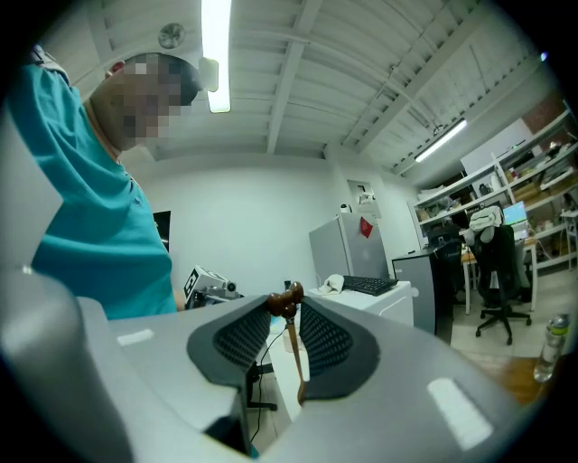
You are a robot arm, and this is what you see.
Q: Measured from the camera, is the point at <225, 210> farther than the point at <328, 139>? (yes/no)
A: no
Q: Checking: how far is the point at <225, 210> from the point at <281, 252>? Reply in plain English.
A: 3.0 feet or so.
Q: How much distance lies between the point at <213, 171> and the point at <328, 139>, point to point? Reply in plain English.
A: About 6.7 feet apart.
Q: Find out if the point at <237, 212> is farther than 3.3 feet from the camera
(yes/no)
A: yes
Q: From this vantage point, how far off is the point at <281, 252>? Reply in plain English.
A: The point at <281, 252> sits about 5.5 feet away.
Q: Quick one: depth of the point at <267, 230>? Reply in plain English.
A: The depth is 5.6 feet.
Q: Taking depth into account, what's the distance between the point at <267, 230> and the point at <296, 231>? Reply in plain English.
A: That's roughly 1.2 feet.
